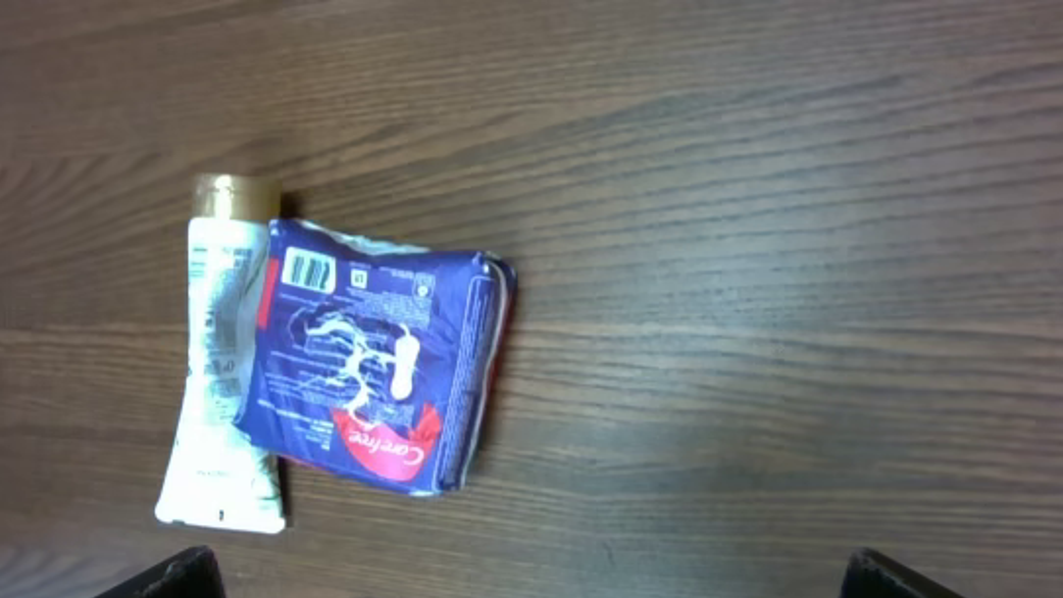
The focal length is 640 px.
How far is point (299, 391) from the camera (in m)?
0.334
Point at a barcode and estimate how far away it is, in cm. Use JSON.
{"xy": [308, 273], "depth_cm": 33.2}
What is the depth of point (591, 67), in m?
0.348
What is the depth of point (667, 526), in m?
0.333
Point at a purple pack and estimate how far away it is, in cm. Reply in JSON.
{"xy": [383, 312], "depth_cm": 31.9}
